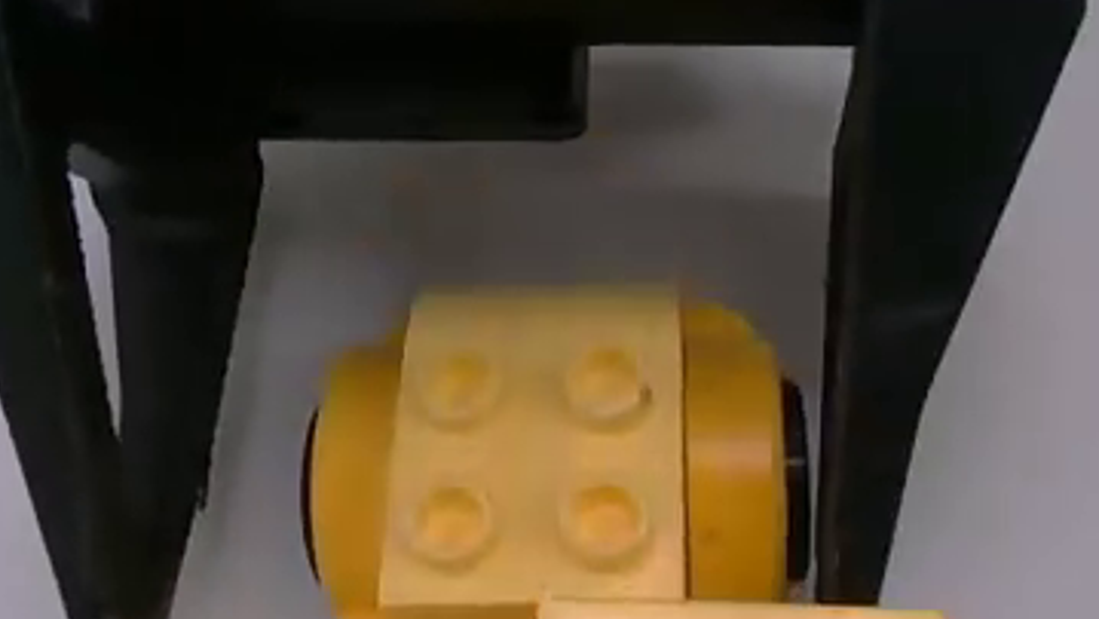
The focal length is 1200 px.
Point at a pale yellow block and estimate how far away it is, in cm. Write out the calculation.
Pixel: (534, 473)
Endpoints: (393, 448), (681, 448)
Apparent span = 681 − 393 = 288 px
Actual span ≈ 3.1 cm
Depth = focal length × actual span / apparent span = 1200 × 3.1 / 288 = 12.9 cm
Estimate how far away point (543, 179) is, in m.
0.195
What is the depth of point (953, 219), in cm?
11.7
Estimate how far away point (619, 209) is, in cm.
19.2
